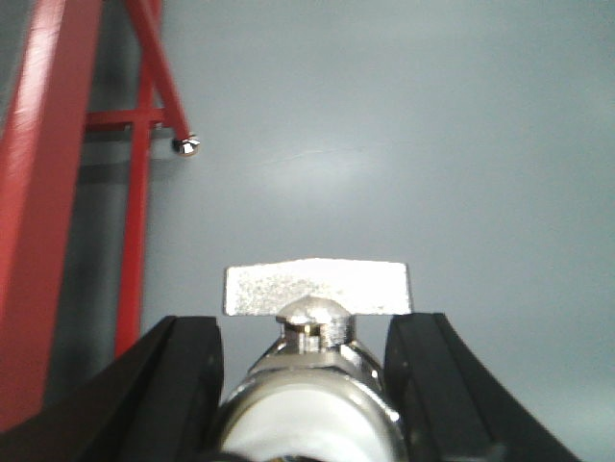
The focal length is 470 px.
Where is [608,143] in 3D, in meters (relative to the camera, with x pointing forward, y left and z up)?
(1.314, -0.859, 0.181)

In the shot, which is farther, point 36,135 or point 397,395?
point 36,135

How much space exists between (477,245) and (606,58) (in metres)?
0.749

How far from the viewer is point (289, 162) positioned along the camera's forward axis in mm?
1327

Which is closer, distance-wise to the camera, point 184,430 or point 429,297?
point 184,430

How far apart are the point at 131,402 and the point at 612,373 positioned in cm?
128.2

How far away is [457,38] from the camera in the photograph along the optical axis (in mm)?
1477

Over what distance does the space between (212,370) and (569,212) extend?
132.4cm

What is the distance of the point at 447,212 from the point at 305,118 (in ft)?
1.569

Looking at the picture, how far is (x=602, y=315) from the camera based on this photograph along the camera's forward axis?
3.733 ft

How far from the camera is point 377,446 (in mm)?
112

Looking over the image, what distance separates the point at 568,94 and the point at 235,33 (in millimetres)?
1016

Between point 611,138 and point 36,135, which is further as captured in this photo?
point 611,138

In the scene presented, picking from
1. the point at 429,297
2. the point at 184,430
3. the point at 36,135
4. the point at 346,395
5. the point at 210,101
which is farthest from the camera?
the point at 210,101

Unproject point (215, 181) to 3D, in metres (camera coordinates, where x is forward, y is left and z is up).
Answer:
(1.312, 0.223, 0.079)

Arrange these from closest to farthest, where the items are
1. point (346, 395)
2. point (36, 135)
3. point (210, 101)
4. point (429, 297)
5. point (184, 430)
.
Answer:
point (184, 430)
point (346, 395)
point (36, 135)
point (429, 297)
point (210, 101)

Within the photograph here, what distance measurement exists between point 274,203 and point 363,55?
563mm

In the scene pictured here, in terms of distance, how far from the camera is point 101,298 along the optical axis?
3.861ft

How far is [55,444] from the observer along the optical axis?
9.0 cm

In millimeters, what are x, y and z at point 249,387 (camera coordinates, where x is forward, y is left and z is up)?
(140, 14, -52)

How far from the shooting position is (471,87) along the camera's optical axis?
4.614ft

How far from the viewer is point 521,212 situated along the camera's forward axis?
49.06 inches

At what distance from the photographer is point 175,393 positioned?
0.115m
